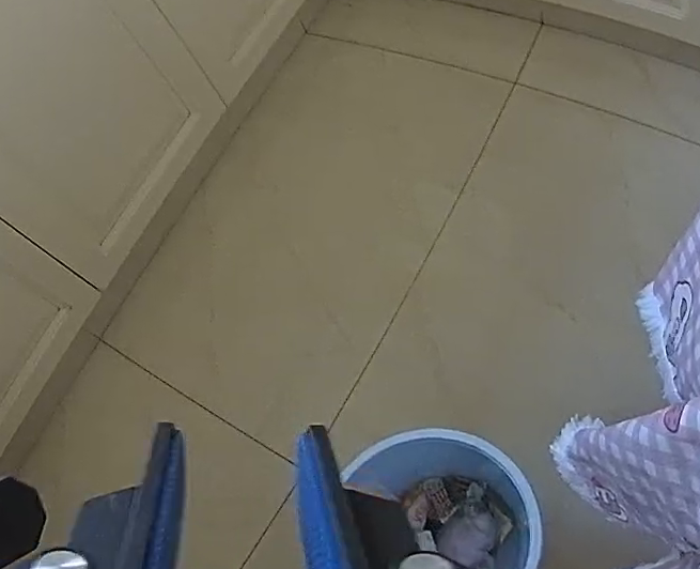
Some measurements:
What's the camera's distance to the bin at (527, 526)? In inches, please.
26.0
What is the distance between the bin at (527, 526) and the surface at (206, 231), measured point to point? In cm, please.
80.7
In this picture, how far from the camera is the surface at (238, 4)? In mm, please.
1132
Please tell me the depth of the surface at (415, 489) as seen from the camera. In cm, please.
87.1
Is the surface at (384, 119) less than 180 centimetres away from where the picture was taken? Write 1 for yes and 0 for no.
1
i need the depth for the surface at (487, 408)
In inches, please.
37.6
